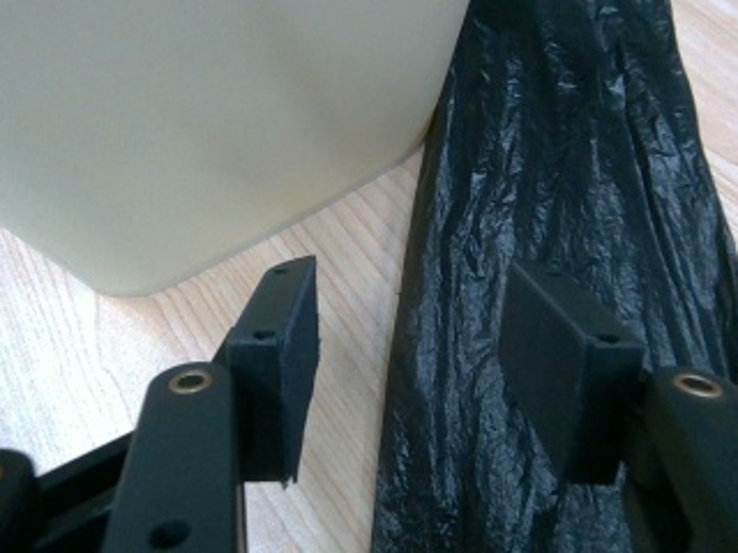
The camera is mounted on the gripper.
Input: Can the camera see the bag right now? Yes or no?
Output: yes
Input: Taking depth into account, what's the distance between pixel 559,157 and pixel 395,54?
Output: about 7.7 cm
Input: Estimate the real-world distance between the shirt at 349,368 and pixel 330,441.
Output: I don't see any shirt in this image.
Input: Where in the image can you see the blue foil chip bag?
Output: There isn't a blue foil chip bag in this view.
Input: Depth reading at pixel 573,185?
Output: about 17.2 cm
